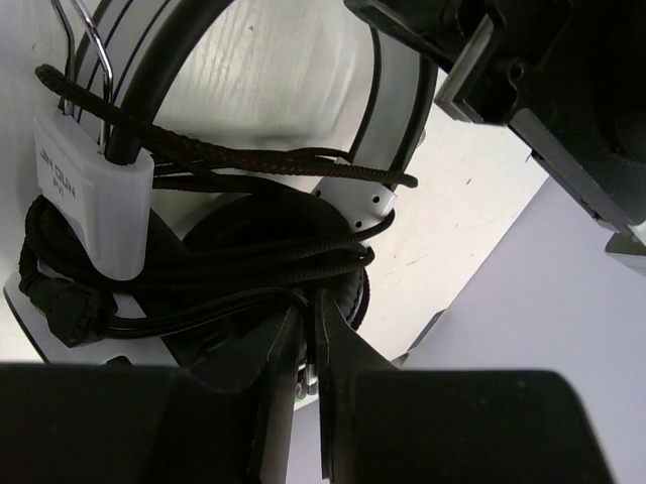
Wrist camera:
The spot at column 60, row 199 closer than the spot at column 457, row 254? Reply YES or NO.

YES

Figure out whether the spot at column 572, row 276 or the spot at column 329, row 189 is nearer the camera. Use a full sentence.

Looking at the spot at column 329, row 189 and the spot at column 572, row 276, what sits nearer the lens is the spot at column 329, row 189.

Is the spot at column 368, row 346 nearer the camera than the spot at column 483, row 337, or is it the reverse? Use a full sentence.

For the spot at column 368, row 346 versus the spot at column 483, row 337, closer to the camera is the spot at column 368, row 346.

